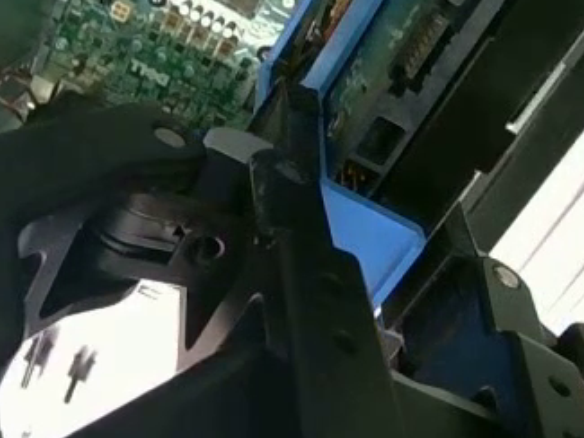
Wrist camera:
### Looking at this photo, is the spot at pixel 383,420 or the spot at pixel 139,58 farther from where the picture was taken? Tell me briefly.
The spot at pixel 139,58, by depth.

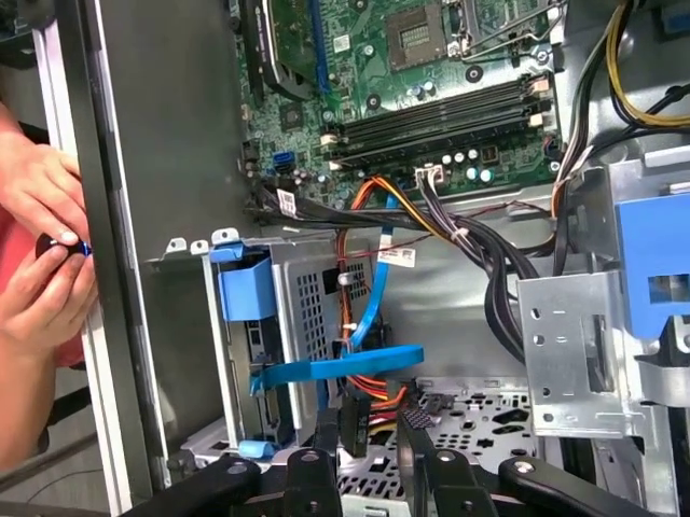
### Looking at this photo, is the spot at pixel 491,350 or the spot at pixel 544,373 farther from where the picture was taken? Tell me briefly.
The spot at pixel 491,350, by depth.

